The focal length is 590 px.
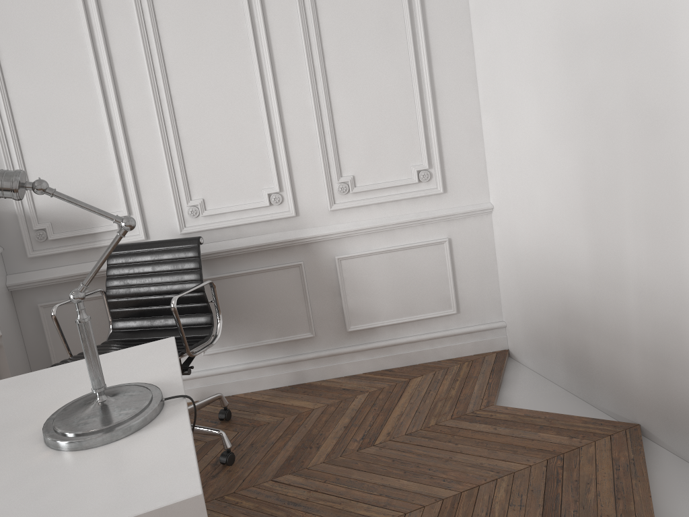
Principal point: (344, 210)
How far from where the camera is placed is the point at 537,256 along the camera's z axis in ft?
9.08

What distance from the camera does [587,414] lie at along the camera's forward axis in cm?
254

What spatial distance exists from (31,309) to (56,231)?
0.43m

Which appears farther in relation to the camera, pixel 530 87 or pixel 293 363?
pixel 293 363

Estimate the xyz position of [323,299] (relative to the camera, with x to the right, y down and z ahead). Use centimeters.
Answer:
(-11, 46, 309)

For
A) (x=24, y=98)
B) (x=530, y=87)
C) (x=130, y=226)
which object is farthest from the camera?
(x=24, y=98)

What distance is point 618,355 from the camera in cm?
238

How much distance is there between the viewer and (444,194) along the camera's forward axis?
3038mm

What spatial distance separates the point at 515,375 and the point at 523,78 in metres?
1.45

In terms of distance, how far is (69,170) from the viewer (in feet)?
9.54

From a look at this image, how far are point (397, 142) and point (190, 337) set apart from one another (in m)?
1.35

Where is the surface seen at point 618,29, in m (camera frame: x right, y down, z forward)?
(0.95, -0.62, 2.06)

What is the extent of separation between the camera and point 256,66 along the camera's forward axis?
2867 mm

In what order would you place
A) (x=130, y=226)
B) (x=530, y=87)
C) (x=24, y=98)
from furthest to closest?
(x=24, y=98)
(x=530, y=87)
(x=130, y=226)

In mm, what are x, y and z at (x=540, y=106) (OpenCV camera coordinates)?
(836, -441, 2535)

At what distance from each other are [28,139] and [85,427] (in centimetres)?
200

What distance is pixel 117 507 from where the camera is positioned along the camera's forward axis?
3.49 ft

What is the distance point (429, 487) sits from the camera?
2.15 metres

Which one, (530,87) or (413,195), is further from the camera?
(413,195)

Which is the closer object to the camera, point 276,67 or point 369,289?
point 276,67

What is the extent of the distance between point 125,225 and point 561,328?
2063mm

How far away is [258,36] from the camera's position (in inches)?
112

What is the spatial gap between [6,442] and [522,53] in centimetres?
231
